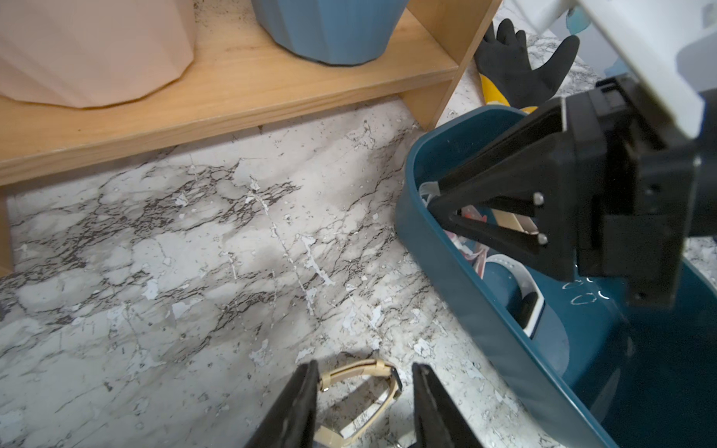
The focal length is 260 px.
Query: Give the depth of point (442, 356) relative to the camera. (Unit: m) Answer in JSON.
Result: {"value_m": 0.19}
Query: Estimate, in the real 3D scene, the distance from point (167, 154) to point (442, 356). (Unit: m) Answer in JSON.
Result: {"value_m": 0.27}
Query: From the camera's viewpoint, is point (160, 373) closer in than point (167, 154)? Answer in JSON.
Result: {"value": true}
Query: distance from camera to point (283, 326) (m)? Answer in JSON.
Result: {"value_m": 0.18}
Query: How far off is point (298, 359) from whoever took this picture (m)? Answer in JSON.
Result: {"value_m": 0.17}
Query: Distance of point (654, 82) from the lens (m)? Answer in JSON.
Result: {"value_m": 0.08}
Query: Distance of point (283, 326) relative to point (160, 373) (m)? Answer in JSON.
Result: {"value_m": 0.07}
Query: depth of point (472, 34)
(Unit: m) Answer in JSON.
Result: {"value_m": 0.21}
